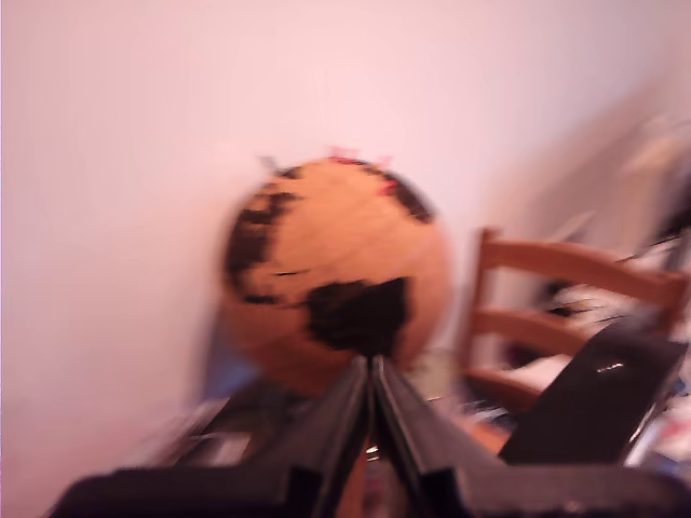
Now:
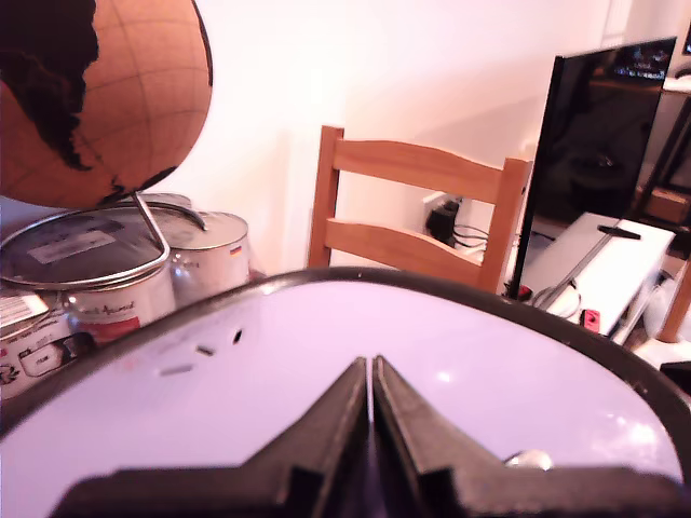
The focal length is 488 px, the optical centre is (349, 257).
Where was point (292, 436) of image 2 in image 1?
on the gripper
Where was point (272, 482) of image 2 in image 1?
on the gripper
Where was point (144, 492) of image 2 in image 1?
on the gripper
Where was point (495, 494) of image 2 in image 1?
on the gripper
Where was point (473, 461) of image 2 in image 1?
on the gripper
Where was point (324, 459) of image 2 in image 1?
on the gripper
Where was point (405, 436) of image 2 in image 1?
on the gripper
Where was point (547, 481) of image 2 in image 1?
on the gripper
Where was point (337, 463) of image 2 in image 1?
on the gripper
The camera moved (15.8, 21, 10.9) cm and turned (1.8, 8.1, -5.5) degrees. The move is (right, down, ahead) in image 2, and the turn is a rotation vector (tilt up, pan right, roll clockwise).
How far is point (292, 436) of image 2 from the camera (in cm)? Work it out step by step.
In image 1: it moves with the camera, so can't triangulate
Estimated depth: about 8.9 cm
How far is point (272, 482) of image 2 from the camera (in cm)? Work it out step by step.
In image 1: it moves with the camera, so can't triangulate
Estimated depth: about 5.6 cm
